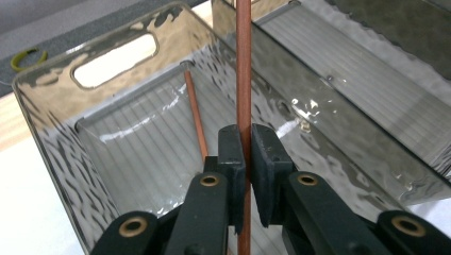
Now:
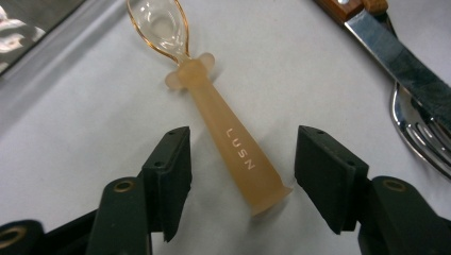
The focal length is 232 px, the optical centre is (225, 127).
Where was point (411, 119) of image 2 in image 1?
out of view
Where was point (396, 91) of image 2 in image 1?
out of view
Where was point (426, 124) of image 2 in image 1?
out of view
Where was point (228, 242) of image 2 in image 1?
out of view
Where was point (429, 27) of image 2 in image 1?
out of view
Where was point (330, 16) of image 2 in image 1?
out of view
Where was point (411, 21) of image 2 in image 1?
out of view
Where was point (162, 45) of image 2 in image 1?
out of view
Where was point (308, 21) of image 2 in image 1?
out of view
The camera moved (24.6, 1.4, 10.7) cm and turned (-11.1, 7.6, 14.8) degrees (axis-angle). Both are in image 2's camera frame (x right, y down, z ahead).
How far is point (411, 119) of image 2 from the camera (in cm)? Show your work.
Same point in image 1: out of view, so can't triangulate
Estimated depth ≈ 11.6 cm
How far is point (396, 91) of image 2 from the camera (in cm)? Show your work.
Same point in image 1: out of view, so can't triangulate
Estimated depth ≈ 12.1 cm
